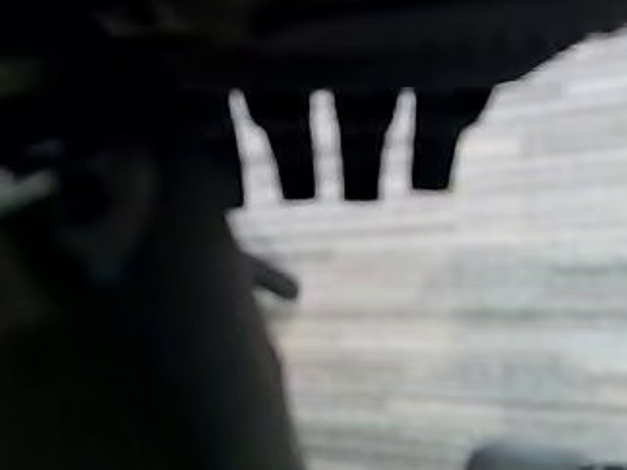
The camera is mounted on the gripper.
[request] From the spot at (608,434), how far is the spot at (442,126) in millimetres? Format: JSON
[reply] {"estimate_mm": 498}
[request] Please report the distance between the lens and the spot at (126,198). Give it in millimetres. Format: JSON
[reply] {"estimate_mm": 78}
[request] Looking at this photo, what's the depth of the spot at (608,434) in millimetres? Format: JSON
[reply] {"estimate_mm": 502}
[request] Find the distance between the spot at (418,287) and the camera. Give it in millimetres. Format: JSON
[reply] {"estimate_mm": 619}
[request] How much more distant than the spot at (59,420) is the spot at (426,163) in millimetres? Format: JSON
[reply] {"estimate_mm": 33}
[request] Please compare the spot at (316,457) and the spot at (442,126) and say which is nearer to the camera. Format: JSON
[reply] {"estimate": "spot at (442,126)"}
